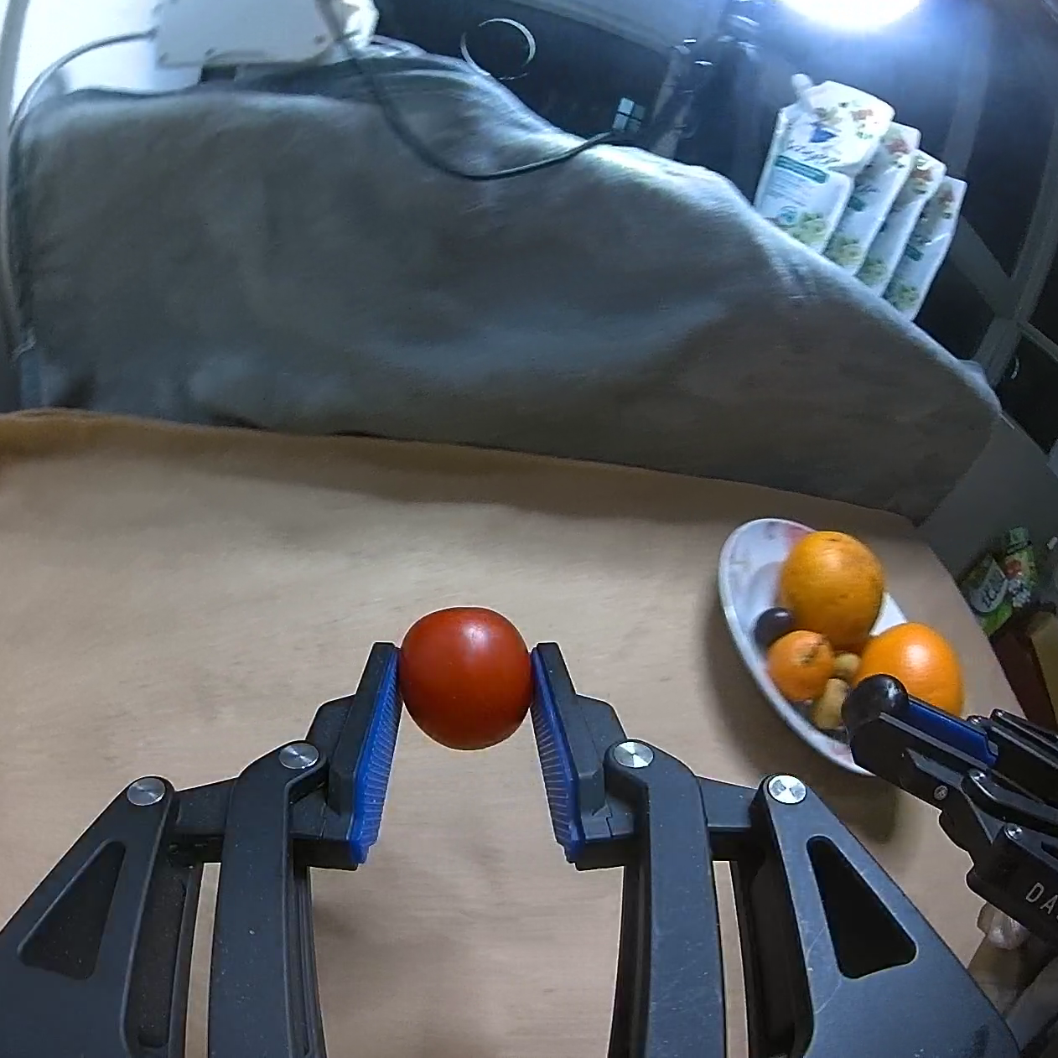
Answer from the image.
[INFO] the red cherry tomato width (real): 1.1 inches
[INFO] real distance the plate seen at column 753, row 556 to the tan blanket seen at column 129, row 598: 12.7 inches
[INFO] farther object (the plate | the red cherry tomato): The plate
